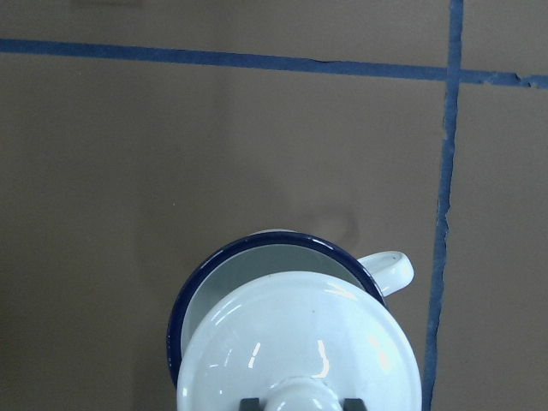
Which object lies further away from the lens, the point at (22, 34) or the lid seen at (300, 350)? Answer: The point at (22, 34) is deeper.
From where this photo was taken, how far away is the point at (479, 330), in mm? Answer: Close to 300 millimeters.
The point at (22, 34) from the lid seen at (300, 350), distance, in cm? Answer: Close to 29.9 centimeters.
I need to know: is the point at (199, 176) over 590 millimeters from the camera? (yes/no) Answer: no
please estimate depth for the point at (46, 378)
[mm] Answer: It's 296 millimeters away.
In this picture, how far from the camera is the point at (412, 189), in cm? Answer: About 29.5 centimeters from the camera.
